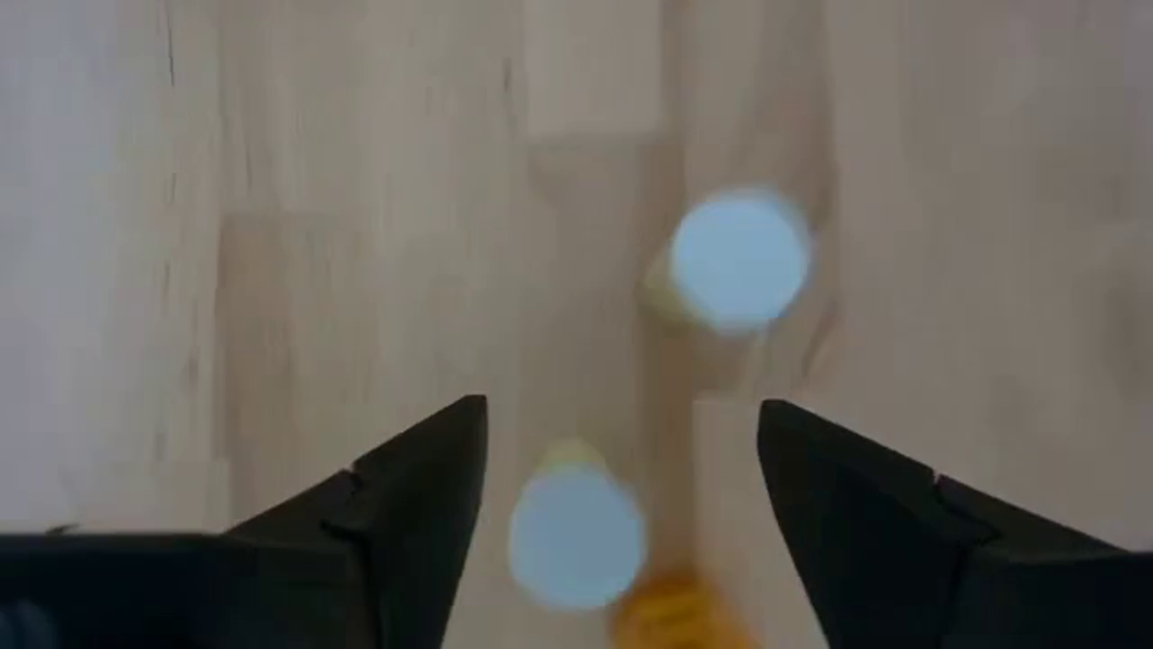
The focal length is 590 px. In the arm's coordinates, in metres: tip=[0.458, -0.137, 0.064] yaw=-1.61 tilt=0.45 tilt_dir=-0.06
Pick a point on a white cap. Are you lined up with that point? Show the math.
White cap: at (743, 246)
Spot straight below the gripper: (613, 417)
Gap right in the image ≈ 0.022 m
Gap up in the image ≈ 0.036 m
Image right, in the arm's axes = (cos(yaw), sin(yaw)) = (cos(-1.61), sin(-1.61)) = (-0.039, -0.999)
Image up, in the arm's axes = (-sin(yaw), cos(yaw)) = (0.999, -0.039)
Move = gap right × image right + gap up × image up = 0.022 × (-0.039, -0.999) + 0.036 × (0.999, -0.039) = (0.035, -0.023) m
New position = tip + move = (0.458, -0.137) + (0.035, -0.023) = (0.493, -0.160) m
Length of the move = √(0.035² + (-0.023)²) = 0.042 m
Lined up (within 0.02 m)? 0.042 ≥ 0.02, so no
